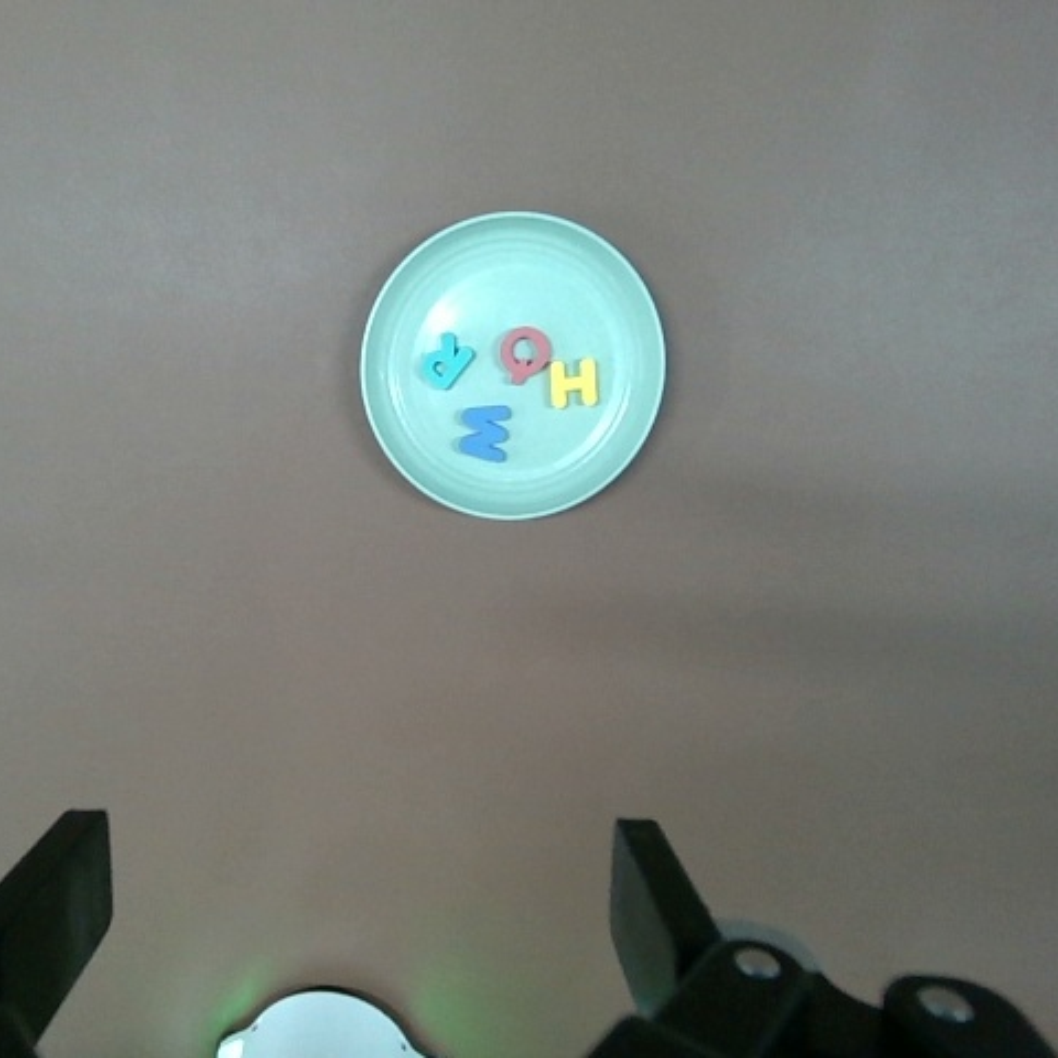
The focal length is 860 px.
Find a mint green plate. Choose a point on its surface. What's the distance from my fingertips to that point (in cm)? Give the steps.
Where the fingertips would meet: at (363, 861), depth: about 16.4 cm
Mint green plate: at (494, 274), depth: about 56.7 cm
Ahead = object depth - fingertip depth = 56.7 - 16.4 = 40.3 cm
Right of the fingertips: about 6.2 cm
Down from the fingertips: about -23.8 cm
Straight-line distance = sqrt(ahead^2 + right^2 + down^2) = sqrt(40.3^2 + 6.2^2 + (-23.8)^2) = 47.2 cm
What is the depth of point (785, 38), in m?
0.529
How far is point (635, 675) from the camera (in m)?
0.630
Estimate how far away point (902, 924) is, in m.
0.660
